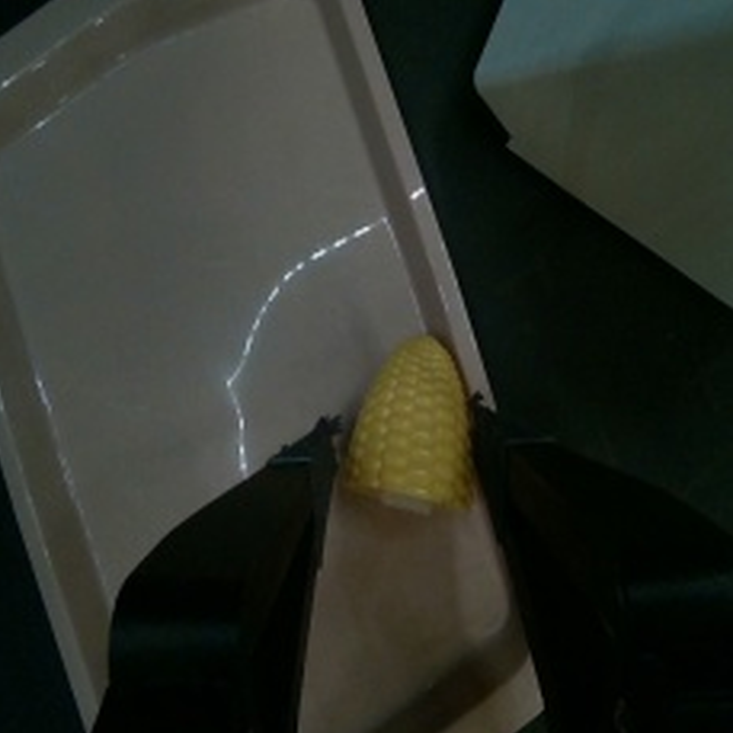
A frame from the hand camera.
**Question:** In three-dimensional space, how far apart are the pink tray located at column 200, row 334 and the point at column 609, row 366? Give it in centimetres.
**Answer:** 12.8 centimetres

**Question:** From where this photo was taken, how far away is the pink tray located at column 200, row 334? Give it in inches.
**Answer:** 6.1 inches

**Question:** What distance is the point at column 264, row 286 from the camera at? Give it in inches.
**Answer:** 6.1 inches

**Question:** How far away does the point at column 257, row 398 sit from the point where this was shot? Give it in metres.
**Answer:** 0.155 metres

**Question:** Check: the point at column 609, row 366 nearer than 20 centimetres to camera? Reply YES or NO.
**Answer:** YES

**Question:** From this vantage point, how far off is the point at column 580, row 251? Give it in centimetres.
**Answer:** 15.7 centimetres

